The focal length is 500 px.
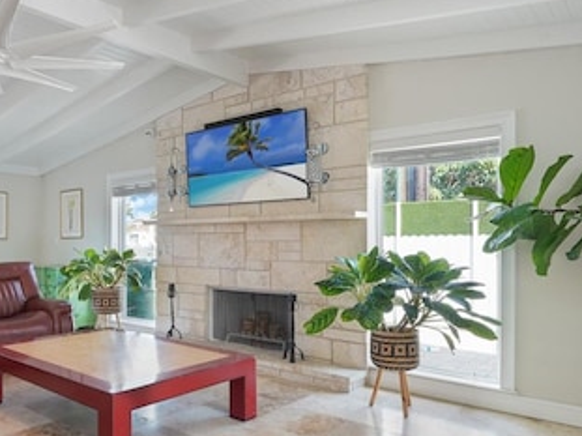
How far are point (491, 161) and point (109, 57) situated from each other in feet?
11.2

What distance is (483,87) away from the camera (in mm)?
4093

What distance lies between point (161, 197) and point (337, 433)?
3.46m

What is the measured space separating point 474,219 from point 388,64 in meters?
1.42

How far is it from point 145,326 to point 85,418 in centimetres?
304

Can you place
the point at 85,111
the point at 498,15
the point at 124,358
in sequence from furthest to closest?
the point at 85,111
the point at 498,15
the point at 124,358

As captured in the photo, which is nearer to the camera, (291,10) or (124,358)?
(124,358)

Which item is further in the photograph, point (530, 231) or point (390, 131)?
point (390, 131)

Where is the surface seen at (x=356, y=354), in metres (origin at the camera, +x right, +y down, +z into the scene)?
(0.51, 1.17, 4.36)

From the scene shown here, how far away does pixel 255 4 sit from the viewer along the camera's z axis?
3.78 m

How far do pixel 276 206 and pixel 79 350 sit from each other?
2.33 meters

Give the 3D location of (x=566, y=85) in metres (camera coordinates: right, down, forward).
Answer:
(1.70, -0.83, 3.84)

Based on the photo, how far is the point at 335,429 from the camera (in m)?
3.21

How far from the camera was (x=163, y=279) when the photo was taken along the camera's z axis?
5.60m

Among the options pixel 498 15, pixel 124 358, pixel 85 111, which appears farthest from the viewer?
pixel 85 111

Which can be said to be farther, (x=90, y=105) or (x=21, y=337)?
(x=90, y=105)

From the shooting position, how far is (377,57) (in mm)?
4404

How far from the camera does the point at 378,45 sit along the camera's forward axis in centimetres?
440

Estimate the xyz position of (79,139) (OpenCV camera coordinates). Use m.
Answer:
(-2.87, -1.07, 6.43)

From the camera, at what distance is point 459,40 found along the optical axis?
4.12m

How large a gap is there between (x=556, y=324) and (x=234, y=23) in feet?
10.5

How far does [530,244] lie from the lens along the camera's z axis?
391 centimetres

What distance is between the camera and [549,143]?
3.86m
